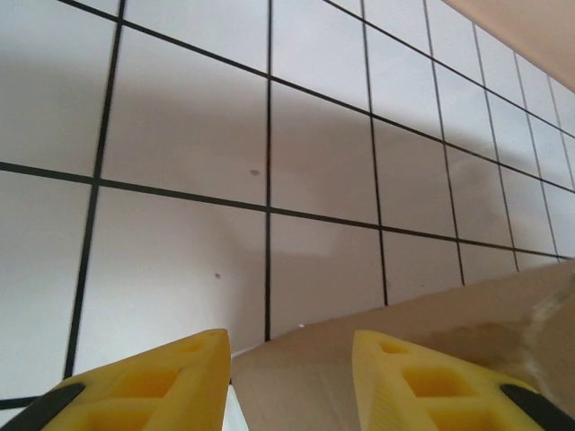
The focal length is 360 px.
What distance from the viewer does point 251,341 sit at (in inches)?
7.96

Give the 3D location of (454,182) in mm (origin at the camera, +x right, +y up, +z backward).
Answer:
(165, 34, -347)

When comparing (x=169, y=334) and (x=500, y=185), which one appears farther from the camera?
(x=500, y=185)

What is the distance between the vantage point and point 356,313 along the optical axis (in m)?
0.233

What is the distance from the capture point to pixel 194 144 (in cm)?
21.2

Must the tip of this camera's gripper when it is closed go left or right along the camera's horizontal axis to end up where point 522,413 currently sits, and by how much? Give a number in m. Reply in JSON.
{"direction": "right", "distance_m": 0.037}

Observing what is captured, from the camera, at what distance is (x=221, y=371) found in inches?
3.35

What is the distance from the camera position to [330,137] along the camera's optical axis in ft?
0.894

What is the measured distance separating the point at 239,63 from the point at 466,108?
28.0 cm

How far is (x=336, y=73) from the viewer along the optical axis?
0.294 metres

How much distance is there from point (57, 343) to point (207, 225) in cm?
9.0

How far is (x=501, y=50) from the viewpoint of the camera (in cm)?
48.2

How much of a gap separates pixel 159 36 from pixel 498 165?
1.227 ft

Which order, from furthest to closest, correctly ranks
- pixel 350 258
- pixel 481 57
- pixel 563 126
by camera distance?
pixel 563 126 > pixel 481 57 > pixel 350 258

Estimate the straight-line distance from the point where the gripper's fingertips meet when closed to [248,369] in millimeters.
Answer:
84

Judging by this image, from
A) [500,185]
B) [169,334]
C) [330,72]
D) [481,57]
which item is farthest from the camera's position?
[481,57]

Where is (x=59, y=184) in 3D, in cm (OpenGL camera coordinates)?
(-10.9, 1.6, -17.0)

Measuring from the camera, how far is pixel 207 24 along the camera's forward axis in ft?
0.777

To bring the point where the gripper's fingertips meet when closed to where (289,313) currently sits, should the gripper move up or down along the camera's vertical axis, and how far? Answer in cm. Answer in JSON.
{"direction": "down", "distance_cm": 2.5}

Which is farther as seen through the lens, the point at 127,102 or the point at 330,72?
the point at 330,72

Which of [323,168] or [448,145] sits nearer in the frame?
[323,168]

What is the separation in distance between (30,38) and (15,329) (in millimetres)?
142

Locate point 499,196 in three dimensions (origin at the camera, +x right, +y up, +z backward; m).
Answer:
(0.236, 0.024, -0.389)

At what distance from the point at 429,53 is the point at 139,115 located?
12.67 inches

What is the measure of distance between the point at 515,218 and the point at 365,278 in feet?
0.807

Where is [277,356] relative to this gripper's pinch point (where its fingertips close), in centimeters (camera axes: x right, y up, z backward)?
(-0.5, -2.4, -5.5)

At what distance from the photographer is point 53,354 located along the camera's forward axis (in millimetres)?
154
